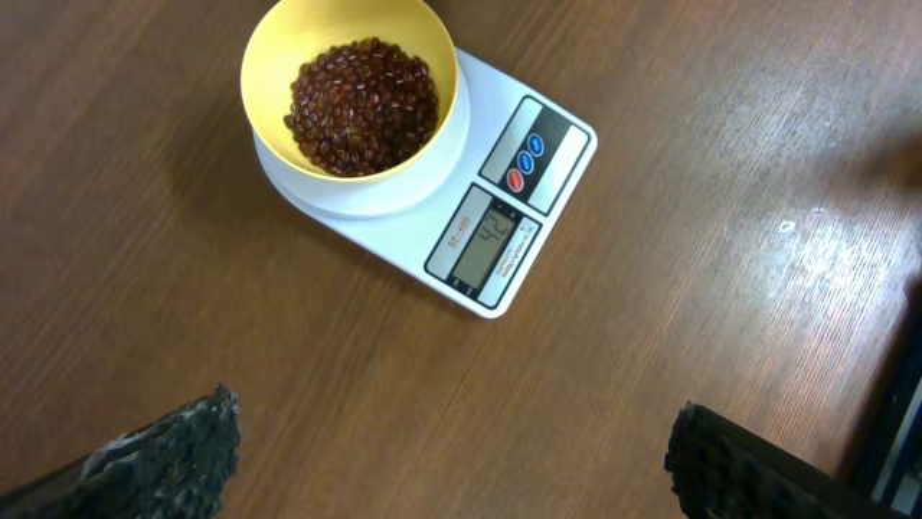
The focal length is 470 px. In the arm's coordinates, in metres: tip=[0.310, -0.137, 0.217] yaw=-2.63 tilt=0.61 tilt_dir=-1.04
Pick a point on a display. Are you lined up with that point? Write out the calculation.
Display: pixel (494, 229)
Going straight down, the gripper lands at: (464, 359)
Offset right in the image ≈ 0.020 m
Offset up in the image ≈ 0.086 m
Image right, in the arm's axes = (cos(yaw), sin(yaw)) = (cos(-2.63), sin(-2.63)) = (-0.872, -0.490)
Image up, in the arm's axes = (-sin(yaw), cos(yaw)) = (0.490, -0.872)
Move = offset right * image right + offset up * image up = 0.020 * (-0.872, -0.490) + 0.086 * (0.490, -0.872) = (0.025, -0.085) m
Goal = tip + move = (0.310, -0.137) + (0.025, -0.085) = (0.335, -0.222) m
Length of the move = sqrt(0.025^2 + (-0.085)^2) = 0.089 m
Lined up (within 0.02 m)? 0.089 >= 0.02, so no
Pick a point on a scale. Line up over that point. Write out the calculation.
Scale: pixel (455, 221)
Going straight down, the gripper lands at: (464, 359)
Offset right in the image ≈ -0.006 m
Offset up in the image ≈ 0.091 m
Image right, in the arm's axes = (cos(yaw), sin(yaw)) = (cos(-2.63), sin(-2.63)) = (-0.872, -0.490)
Image up, in the arm's axes = (-sin(yaw), cos(yaw)) = (0.490, -0.872)
Move = offset right * image right + offset up * image up = -0.006 * (-0.872, -0.490) + 0.091 * (0.490, -0.872) = (0.050, -0.076) m
Goal = tip + move = (0.310, -0.137) + (0.050, -0.076) = (0.360, -0.213) m
Length of the move = sqrt(0.050^2 + (-0.076)^2) = 0.091 m
Lined up to begin with (within 0.02 m)? 0.091 >= 0.02, so no
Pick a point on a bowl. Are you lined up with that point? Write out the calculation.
Bowl: pixel (306, 26)
Going straight down, the gripper lands at: (464, 359)
Offset right in the image ≈ -0.097 m
Offset up in the image ≈ 0.200 m
Image right, in the arm's axes = (cos(yaw), sin(yaw)) = (cos(-2.63), sin(-2.63)) = (-0.872, -0.490)
Image up, in the arm's axes = (-sin(yaw), cos(yaw)) = (0.490, -0.872)
Move = offset right * image right + offset up * image up = -0.097 * (-0.872, -0.490) + 0.200 * (0.490, -0.872) = (0.183, -0.127) m
Goal = tip + move = (0.310, -0.137) + (0.183, -0.127) = (0.493, -0.264) m
Length of the move = sqrt(0.183^2 + (-0.127)^2) = 0.223 m
Lined up (within 0.02 m)? 0.223 >= 0.02, so no
